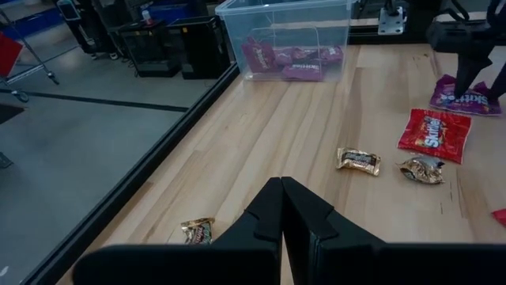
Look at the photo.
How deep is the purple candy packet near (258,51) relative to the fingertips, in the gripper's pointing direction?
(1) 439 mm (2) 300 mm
1
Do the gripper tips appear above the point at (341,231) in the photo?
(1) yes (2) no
1
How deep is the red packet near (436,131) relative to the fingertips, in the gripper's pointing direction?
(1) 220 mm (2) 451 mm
1
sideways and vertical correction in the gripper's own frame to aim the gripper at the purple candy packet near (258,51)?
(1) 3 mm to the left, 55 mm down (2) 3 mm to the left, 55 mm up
2
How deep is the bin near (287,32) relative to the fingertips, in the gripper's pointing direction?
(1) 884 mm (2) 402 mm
2
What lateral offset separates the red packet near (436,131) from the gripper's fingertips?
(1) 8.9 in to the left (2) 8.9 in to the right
2
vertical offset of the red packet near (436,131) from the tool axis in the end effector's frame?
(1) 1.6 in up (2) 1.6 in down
2
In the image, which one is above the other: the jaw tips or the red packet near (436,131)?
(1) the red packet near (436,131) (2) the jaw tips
1
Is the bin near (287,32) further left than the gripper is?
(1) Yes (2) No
2
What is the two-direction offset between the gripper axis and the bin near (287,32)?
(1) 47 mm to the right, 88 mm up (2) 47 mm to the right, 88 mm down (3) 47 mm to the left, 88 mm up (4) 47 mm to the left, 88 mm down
1
